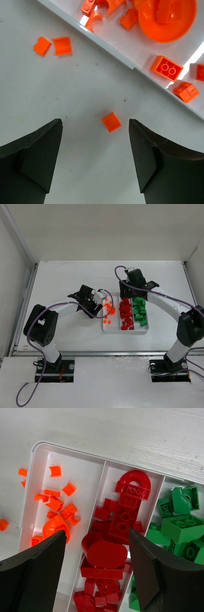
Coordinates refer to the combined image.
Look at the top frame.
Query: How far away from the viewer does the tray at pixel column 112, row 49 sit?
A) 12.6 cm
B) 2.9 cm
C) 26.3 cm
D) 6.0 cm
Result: A) 12.6 cm
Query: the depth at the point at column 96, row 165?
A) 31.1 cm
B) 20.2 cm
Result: B) 20.2 cm
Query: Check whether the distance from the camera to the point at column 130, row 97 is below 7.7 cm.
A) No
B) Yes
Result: A) No
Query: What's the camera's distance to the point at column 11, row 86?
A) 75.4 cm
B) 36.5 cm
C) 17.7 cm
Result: C) 17.7 cm
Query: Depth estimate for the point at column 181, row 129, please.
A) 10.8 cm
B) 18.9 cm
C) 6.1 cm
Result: B) 18.9 cm
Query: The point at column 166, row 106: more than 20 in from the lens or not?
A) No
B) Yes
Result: A) No
